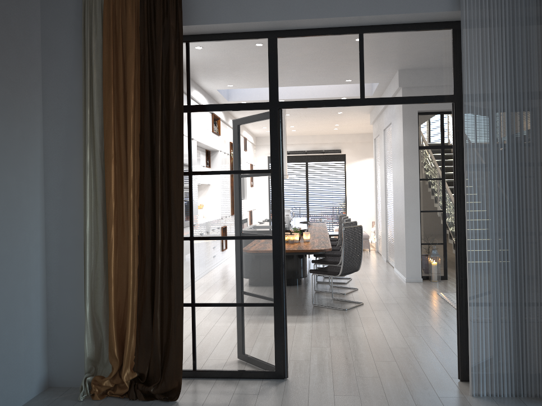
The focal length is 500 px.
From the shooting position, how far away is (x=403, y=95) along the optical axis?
12.3 ft

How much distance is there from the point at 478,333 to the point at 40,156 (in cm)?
344

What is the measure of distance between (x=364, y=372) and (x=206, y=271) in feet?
4.91

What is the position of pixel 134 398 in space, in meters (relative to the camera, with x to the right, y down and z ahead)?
(-0.96, 1.38, 3.53)

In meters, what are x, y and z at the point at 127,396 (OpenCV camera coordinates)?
(-1.02, 1.38, 3.57)

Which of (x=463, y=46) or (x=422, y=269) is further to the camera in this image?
(x=422, y=269)

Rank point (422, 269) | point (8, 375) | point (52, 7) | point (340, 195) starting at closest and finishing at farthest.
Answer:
1. point (8, 375)
2. point (52, 7)
3. point (422, 269)
4. point (340, 195)

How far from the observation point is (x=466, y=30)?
11.4 ft

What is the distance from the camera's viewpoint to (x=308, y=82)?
382cm

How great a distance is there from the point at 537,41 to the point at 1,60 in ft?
11.9

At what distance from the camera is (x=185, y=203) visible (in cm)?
393

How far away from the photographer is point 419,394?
3529 millimetres

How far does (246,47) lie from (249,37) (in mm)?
77

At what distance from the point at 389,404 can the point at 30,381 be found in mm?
2535

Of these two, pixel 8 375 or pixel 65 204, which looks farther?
pixel 65 204

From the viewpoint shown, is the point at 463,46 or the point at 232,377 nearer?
the point at 463,46

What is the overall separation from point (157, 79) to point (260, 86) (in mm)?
787

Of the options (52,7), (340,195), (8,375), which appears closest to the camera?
(8,375)

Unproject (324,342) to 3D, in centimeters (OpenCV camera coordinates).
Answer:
(51, 134, 481)

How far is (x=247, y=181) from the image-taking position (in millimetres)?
3879

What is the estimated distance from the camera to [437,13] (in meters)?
3.53

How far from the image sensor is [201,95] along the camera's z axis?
3.90 m

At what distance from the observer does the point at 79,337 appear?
3805 millimetres
